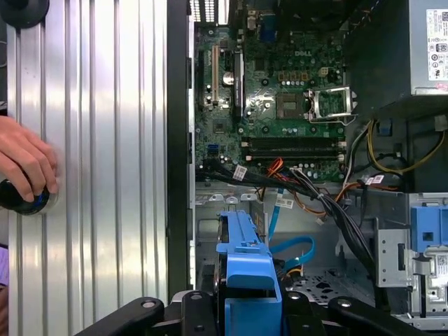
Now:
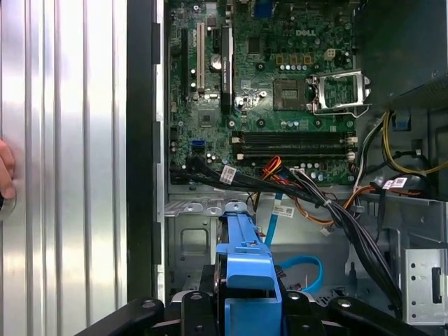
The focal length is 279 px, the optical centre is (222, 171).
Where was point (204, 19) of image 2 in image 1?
[217, 42]
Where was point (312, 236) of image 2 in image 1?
[309, 225]
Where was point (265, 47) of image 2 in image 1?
[269, 65]
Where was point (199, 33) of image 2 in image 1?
[213, 54]
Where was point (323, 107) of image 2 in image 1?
[318, 116]
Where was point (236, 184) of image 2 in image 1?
[247, 180]
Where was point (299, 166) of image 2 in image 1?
[297, 166]
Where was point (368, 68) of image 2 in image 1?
[355, 84]
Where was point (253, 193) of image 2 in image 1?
[259, 188]
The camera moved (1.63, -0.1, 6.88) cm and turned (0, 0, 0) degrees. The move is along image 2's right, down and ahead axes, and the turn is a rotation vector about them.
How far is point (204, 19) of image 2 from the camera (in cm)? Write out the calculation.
Match in image 1: (217, 42)
Lens distortion: small
Without the rotation = (217, 42) rotated by (0, 0, 0) degrees = (217, 42)
Shift in y = 42 - 19 = 23 px
Pixels from centre = 42 - 171 = -129 px
Depth = (focal length * move down - pixels from centre * move ahead) / shift = (279 * (-0.1) - (-129) * 6.88) / 23 = (-27.9 - (-887.52)) / 23 = 859.62 / 23 = 37.4 cm
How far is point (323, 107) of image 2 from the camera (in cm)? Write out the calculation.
Match in image 1: (318, 116)
Lens distortion: small
Without the rotation = (318, 116) rotated by (0, 0, 0) degrees = (318, 116)
Shift in y = 116 - 107 = 9 px, too small to triangulate
Depth ≈ 35.8 cm
